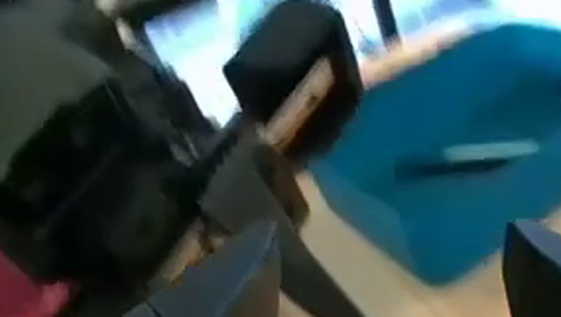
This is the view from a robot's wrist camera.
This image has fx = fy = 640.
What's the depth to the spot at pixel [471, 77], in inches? 24.0 in
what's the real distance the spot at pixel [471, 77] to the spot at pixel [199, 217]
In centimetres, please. 46.5 cm
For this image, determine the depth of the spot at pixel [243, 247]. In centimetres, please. 9.6 cm
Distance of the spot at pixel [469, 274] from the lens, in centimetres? 43.3 cm
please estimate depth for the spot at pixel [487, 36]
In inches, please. 23.9 in
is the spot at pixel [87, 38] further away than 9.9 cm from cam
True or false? true
